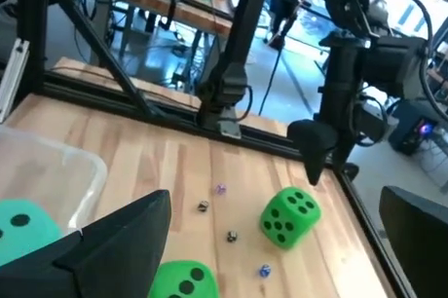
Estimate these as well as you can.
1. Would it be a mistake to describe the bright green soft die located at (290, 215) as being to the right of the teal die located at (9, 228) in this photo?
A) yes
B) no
B
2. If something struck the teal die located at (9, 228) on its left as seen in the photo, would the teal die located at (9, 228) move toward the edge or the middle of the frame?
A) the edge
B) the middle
B
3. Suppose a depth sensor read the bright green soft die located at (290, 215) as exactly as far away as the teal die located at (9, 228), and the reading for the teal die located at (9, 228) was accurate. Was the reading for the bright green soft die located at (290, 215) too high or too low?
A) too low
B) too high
A
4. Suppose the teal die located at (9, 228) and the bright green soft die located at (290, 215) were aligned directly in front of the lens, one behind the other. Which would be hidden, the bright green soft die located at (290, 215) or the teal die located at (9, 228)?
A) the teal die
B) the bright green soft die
B
